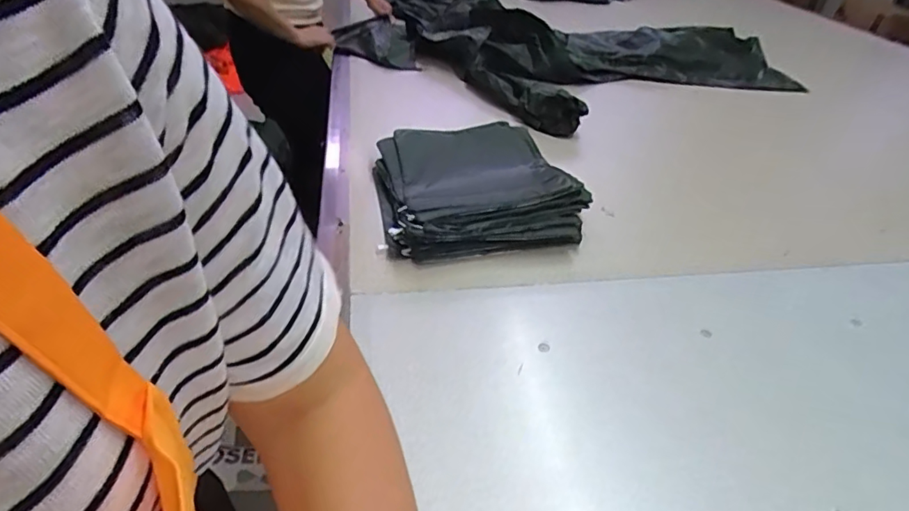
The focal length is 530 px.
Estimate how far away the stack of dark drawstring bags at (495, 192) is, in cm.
91.8
